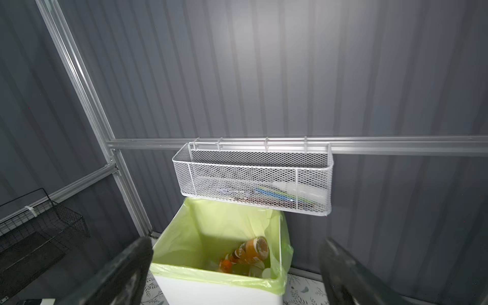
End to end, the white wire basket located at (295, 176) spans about 389 mm.
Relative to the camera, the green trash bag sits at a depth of 566 mm.
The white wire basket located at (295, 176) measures 156 mm across.
